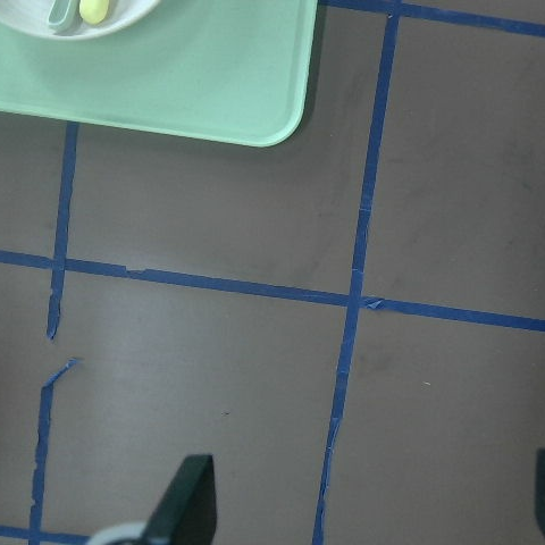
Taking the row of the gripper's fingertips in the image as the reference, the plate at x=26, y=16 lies above it.
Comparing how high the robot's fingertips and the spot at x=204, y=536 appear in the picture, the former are higher.
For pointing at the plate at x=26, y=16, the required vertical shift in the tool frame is up.
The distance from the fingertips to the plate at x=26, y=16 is 17.4 inches.
